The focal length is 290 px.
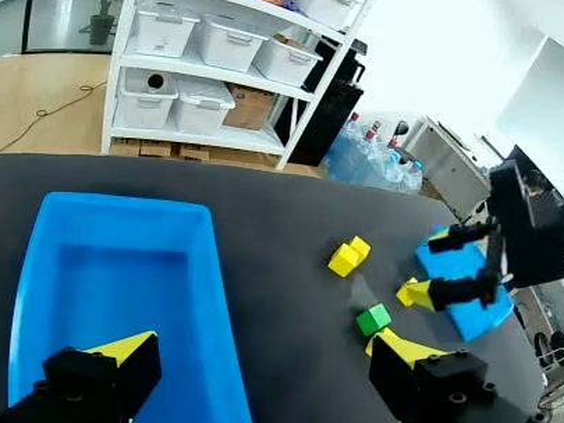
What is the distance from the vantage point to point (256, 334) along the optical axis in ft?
0.961

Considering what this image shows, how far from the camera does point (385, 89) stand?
7.224 ft

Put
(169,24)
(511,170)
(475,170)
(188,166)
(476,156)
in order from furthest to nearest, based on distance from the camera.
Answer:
(476,156)
(475,170)
(169,24)
(188,166)
(511,170)

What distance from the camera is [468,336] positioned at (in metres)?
0.423

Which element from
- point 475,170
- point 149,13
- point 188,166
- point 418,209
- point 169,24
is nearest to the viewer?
point 188,166

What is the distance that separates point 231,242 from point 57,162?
0.280 metres

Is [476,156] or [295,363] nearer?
[295,363]

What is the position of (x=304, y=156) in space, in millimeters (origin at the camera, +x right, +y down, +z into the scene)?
(162, -397, 2092)

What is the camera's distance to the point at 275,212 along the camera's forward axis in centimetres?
45.0

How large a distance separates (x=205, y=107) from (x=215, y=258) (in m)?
1.403

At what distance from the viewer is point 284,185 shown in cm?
51.4

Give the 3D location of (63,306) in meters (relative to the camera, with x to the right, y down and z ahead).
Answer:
(-0.206, 0.088, 0.210)

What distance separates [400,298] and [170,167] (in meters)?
0.415

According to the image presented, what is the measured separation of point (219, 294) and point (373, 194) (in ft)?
1.664

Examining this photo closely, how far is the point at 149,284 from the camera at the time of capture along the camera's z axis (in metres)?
0.274

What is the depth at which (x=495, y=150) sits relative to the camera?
104.86 inches

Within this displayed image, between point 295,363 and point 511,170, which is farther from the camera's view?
point 295,363

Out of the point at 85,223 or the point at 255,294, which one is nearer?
the point at 85,223

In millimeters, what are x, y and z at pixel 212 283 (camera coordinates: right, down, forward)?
(-58, 60, 236)

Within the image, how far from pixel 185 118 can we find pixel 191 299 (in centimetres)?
141.0

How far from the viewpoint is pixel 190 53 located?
134.2 centimetres

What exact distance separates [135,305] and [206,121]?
144.9 cm

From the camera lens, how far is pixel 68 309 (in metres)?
0.212
